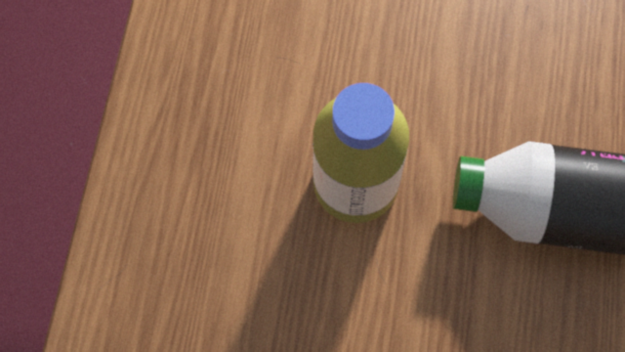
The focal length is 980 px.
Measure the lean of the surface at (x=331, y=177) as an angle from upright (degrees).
1
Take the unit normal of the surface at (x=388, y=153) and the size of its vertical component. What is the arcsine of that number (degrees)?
30
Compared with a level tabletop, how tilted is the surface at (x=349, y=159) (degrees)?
60
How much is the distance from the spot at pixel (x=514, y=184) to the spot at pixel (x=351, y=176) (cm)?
9.1
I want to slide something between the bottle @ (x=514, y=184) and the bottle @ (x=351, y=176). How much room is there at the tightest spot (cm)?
3.1
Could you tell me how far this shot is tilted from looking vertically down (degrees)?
20
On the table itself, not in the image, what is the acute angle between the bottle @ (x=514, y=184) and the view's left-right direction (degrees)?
8
